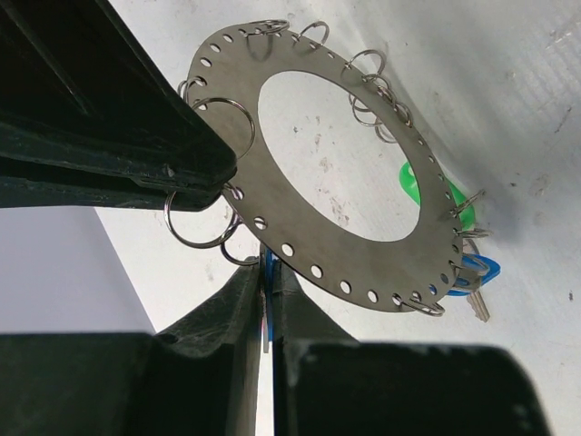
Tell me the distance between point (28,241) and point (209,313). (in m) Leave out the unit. 0.66
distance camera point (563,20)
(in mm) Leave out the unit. 158
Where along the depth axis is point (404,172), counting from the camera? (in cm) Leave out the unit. 21
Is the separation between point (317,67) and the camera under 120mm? nope
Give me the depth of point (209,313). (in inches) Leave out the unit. 4
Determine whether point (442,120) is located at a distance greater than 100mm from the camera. yep
